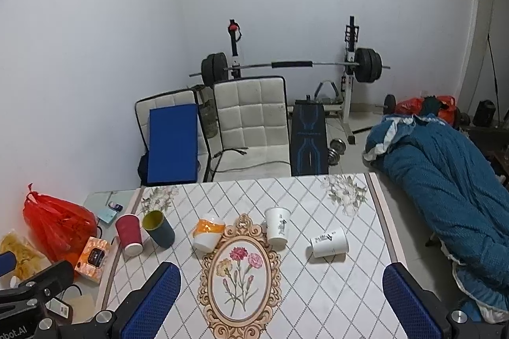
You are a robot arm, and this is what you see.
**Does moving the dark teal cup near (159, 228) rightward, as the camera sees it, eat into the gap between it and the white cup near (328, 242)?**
yes

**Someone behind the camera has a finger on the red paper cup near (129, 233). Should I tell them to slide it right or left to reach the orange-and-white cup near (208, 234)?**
right

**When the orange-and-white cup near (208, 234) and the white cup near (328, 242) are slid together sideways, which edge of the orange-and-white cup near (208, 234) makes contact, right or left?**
right

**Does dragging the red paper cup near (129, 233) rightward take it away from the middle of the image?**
no

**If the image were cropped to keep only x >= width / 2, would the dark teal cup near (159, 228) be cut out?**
yes

